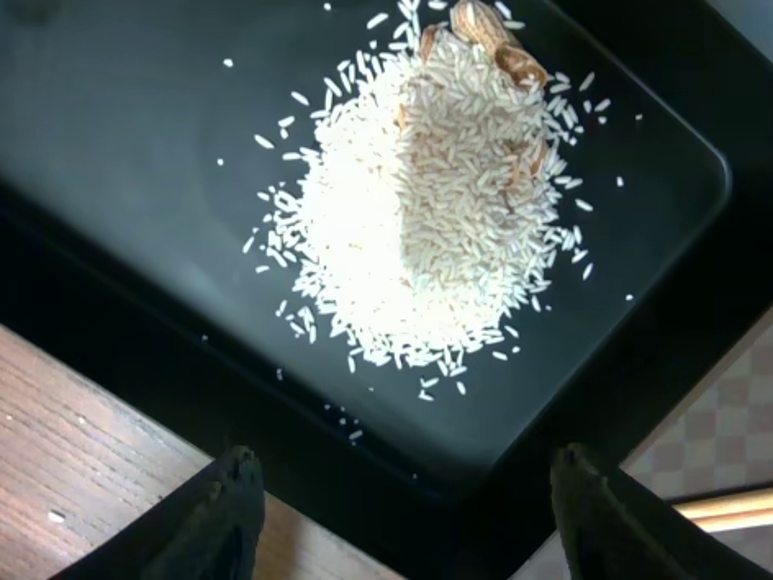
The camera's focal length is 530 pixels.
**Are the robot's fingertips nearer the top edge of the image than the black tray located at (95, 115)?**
no

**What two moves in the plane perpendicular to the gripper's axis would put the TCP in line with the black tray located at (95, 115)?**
left: 103mm / up: 45mm

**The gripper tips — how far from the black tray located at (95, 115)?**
160mm

